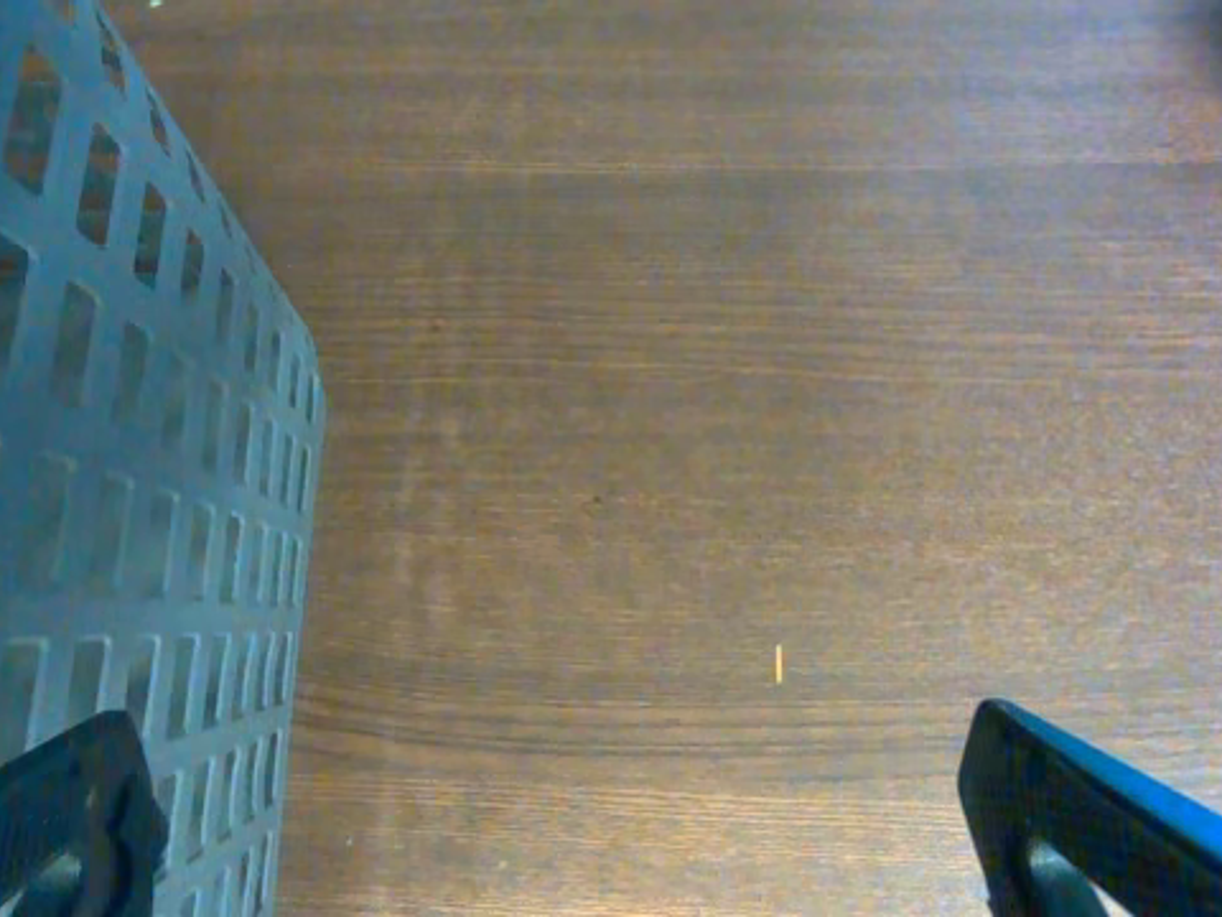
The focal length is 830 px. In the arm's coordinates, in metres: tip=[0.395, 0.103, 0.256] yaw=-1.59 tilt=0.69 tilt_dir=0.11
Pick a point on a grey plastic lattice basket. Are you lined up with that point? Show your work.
Grey plastic lattice basket: at (80, 587)
Where the gripper would land if it went straight down: (622, 682)
Error right in the image ~ -0.108 m
Error up in the image ~ 0.023 m
Image right, in the arm's axes = (cos(yaw), sin(yaw)) = (cos(-1.59), sin(-1.59)) = (-0.019, -1.000)
Image up, in the arm's axes = (-sin(yaw), cos(yaw)) = (1.000, -0.019)
Move = error right * image right + error up * image up = -0.108 * (-0.019, -1.000) + 0.023 * (1.000, -0.019) = (0.025, 0.108) m
Goal = tip + move = (0.395, 0.103) + (0.025, 0.108) = (0.420, 0.211) m
Distance to move = sqrt(0.025**2 + 0.108**2) = 0.111 m
Lined up (within 0.02 m)? 0.111 >= 0.02, so no
